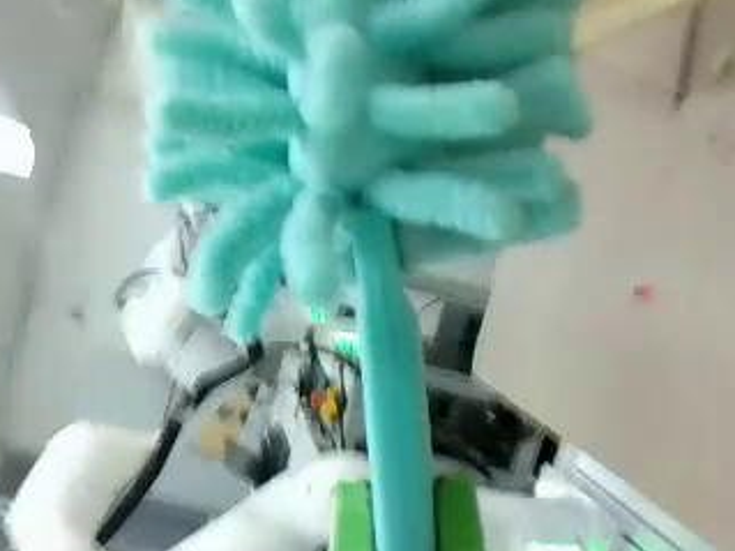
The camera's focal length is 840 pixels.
From the camera, how far is the point at (722, 386) (centimetres)? Answer: 63.0cm
Which of the two, the point at (58, 44) or the point at (542, 436), is further from the camera? Answer: the point at (58, 44)
Camera distance of the teal duster at (358, 26) (centimetres)? Answer: 13.7cm
Depth estimate for the point at (266, 132), please. I need it in centimetres. Answer: 14.6cm
Less than 50cm between the lens and the point at (111, 453)? Answer: no
Okay, how far behind the point at (461, 123) does the point at (549, 508) sit (centimetres)? Answer: 88.4cm
